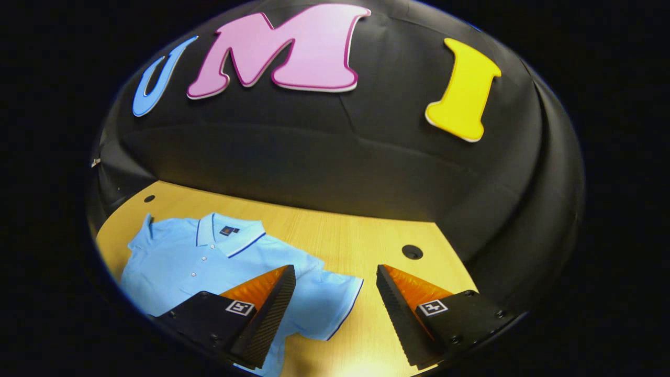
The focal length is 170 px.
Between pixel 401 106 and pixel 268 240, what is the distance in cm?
38.9

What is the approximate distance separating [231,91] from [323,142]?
0.226 m

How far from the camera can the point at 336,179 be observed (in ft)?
1.173

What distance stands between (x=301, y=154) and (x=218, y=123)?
0.674 ft

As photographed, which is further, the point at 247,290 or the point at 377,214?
the point at 377,214

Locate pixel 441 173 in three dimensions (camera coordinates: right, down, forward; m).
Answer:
(0.243, -0.050, 0.329)

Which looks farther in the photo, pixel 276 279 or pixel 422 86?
pixel 422 86

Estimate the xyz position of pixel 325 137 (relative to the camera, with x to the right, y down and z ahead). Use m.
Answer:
(-0.020, -0.115, 0.293)

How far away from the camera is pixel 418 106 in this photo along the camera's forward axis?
0.245m

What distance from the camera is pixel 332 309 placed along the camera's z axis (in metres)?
0.184

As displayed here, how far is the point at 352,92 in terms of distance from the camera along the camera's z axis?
9.38 inches

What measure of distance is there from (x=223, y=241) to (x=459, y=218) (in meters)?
0.626

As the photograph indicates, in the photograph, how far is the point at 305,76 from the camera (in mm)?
218

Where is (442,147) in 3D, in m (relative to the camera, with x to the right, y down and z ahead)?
(0.225, -0.109, 0.291)

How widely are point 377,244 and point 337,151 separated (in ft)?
0.775

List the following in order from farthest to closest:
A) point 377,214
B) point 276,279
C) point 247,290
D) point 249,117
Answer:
1. point 377,214
2. point 249,117
3. point 276,279
4. point 247,290

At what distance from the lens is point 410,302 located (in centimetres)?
7.2

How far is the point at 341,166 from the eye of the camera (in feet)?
1.100

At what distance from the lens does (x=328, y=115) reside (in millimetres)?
266

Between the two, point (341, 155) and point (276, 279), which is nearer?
point (276, 279)

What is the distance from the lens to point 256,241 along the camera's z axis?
30.3 centimetres

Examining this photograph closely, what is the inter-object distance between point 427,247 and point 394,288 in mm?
312

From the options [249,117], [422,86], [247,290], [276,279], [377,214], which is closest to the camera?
[247,290]
